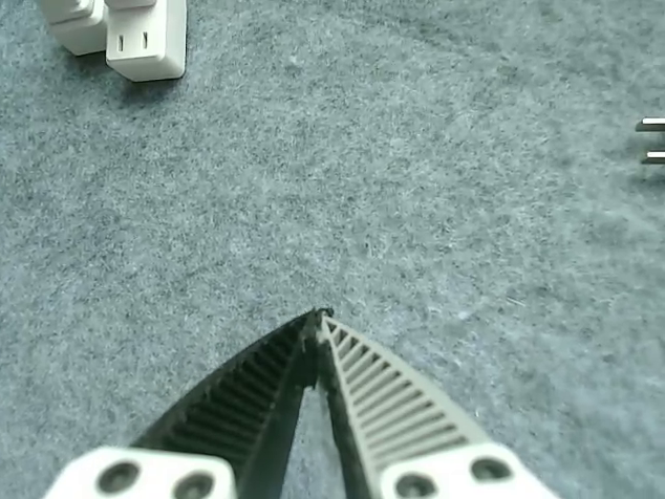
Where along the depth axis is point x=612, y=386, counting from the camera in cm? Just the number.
15.2
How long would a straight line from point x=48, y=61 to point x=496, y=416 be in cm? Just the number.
26.1
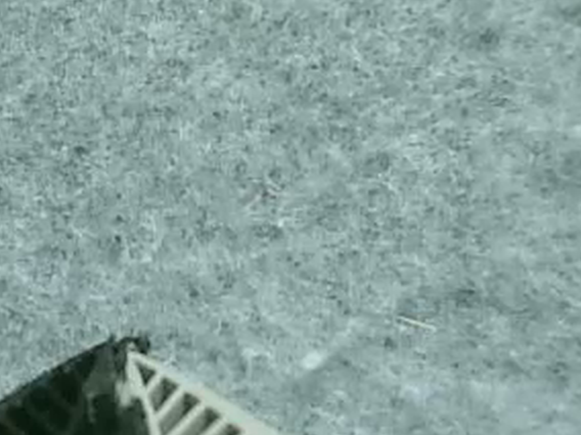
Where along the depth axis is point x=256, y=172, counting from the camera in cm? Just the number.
17.4
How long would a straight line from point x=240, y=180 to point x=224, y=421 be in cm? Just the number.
7.1
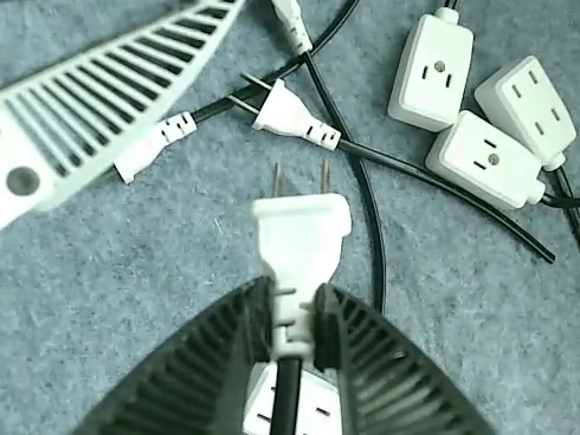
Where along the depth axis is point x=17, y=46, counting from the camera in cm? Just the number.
22.8
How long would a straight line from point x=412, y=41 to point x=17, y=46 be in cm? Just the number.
17.1
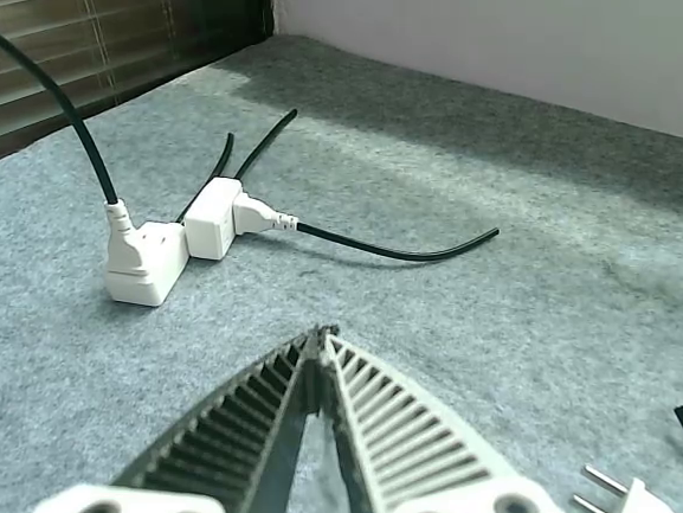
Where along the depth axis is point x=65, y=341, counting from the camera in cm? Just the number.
26.1
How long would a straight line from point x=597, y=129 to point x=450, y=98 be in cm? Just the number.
11.8
